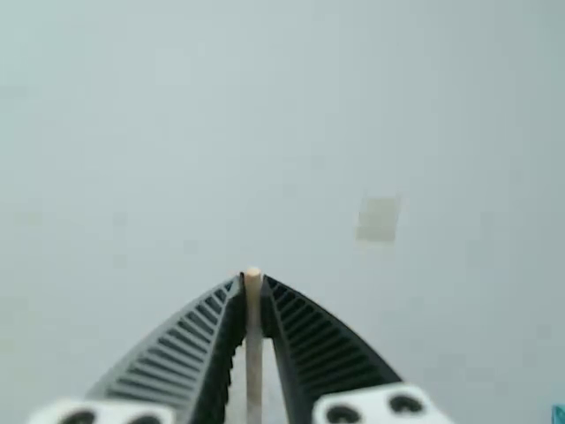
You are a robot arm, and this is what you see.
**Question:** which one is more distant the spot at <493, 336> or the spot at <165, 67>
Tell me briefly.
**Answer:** I think the spot at <493, 336>.

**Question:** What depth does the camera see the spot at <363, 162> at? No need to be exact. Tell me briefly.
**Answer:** 55 cm, roughly.

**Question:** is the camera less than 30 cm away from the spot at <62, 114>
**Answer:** No

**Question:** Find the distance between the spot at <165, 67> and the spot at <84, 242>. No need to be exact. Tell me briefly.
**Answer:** approx 24 cm

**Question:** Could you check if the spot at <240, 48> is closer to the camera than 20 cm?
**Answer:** No

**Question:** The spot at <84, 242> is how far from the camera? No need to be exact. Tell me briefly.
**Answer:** 49 cm or so.

